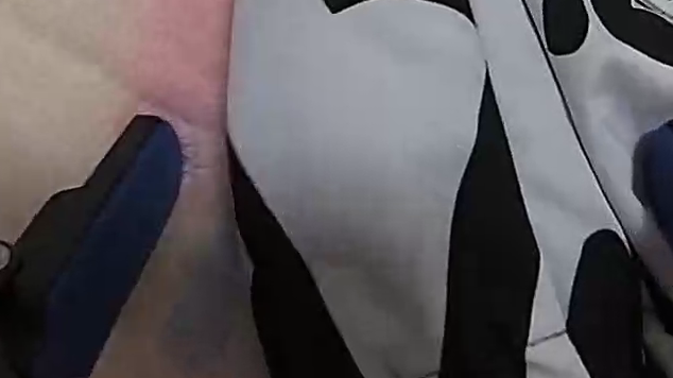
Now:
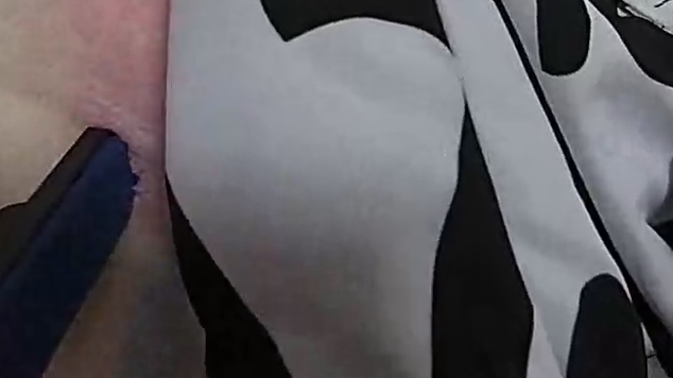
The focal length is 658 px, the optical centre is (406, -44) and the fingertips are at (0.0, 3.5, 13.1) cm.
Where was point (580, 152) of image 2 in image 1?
[584, 122]
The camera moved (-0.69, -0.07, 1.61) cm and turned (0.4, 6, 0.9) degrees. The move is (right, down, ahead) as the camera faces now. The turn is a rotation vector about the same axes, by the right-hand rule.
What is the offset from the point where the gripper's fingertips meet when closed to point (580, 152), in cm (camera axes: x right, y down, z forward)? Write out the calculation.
In image 1: (584, 122)
Lens distortion: large, but it mostly cancels out here
With the camera's turn undone = (584, 122) rotated by (-0.4, -6, -0.9) degrees = (515, 121)
Disparity in x = 515 - 580 = -65 px
Pixels from centre = 515 - 406 = 109 px
Depth = (focal length × move right - pixels from centre × move ahead) / disparity = (658 × (-0.69) - 109 × 1.61) / (-65) = (-454.02 - 175.49) / (-65) = -629.51 / (-65) = 9.7 cm
Right of the camera ≈ 2.7 cm
Down from the camera ≈ 3.1 cm
Offset = (right, down, depth) - fingertips = (2.7, 3.1, 9.7) - (0.0, 3.5, 13.1) = (2.7, -0.4, -3.4) cm
If I closed now, would that point be between the fingertips? maybe
